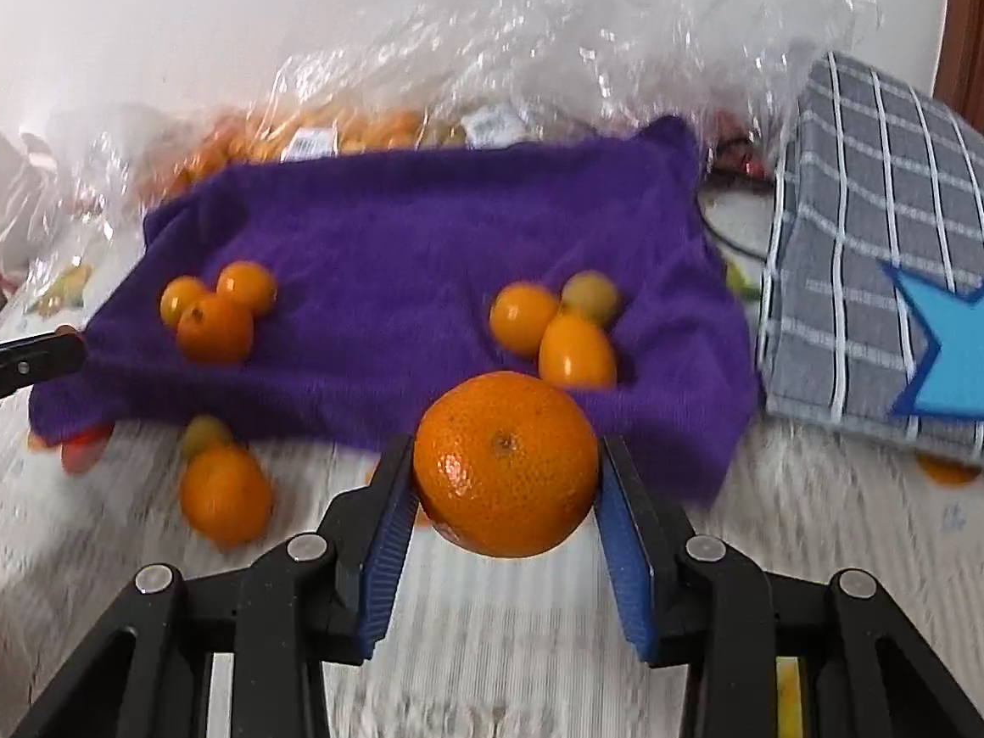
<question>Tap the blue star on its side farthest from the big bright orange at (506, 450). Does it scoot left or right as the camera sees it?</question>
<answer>Left</answer>
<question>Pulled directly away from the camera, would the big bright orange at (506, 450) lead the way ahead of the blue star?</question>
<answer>No</answer>
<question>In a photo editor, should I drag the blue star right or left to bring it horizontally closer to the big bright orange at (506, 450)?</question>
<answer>Left</answer>
